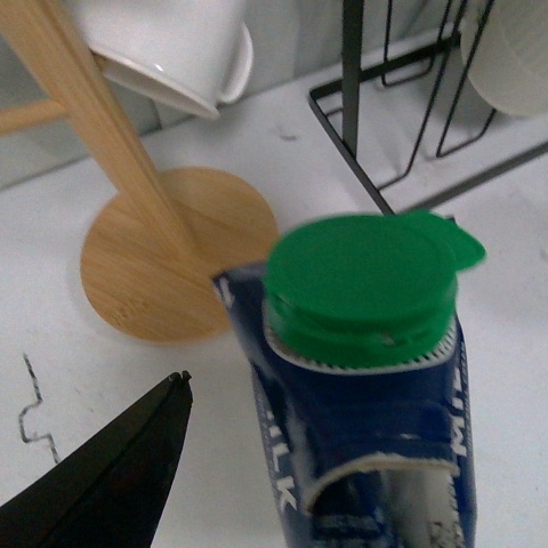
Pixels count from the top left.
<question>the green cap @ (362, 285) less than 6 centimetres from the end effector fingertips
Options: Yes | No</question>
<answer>Yes</answer>
